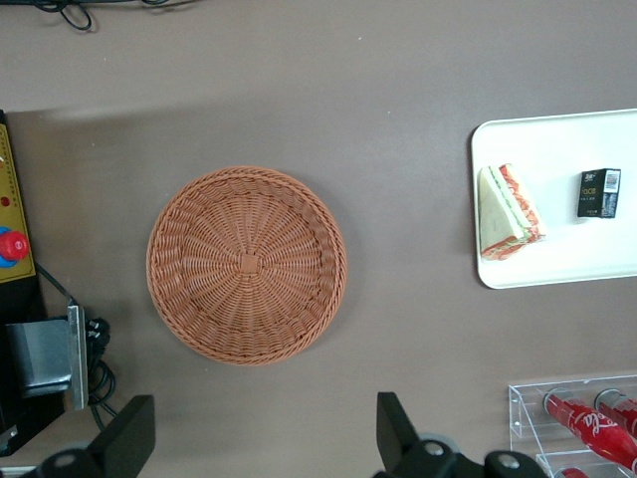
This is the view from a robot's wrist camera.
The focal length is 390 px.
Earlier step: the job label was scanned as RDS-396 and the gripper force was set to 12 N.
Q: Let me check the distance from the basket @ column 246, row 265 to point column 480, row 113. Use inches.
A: About 17.2 inches
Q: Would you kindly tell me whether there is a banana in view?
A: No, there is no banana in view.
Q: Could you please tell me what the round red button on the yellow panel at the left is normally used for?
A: It is normally used to stop a machine quickly in an emergency.
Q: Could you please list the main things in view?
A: Wicker basket, sandwich, small dark box, white tray, red bottles.
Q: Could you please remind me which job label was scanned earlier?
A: The job label scanned earlier was RDS-396.
